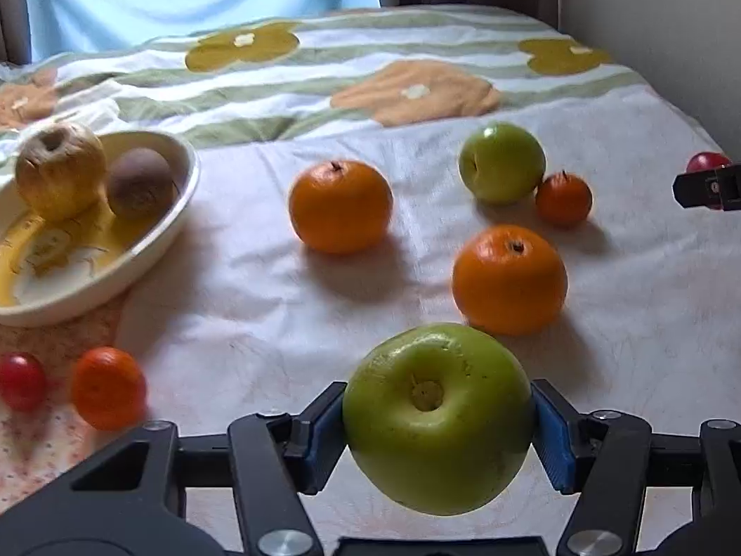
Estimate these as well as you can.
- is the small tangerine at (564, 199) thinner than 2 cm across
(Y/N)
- N
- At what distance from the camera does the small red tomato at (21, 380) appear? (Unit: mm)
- 198 mm
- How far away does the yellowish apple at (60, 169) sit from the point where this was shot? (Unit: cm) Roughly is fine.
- 28 cm
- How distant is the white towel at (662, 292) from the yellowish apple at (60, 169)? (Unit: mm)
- 393 mm
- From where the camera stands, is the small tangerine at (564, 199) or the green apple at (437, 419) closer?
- the green apple
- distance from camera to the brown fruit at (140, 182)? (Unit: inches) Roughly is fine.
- 12 in
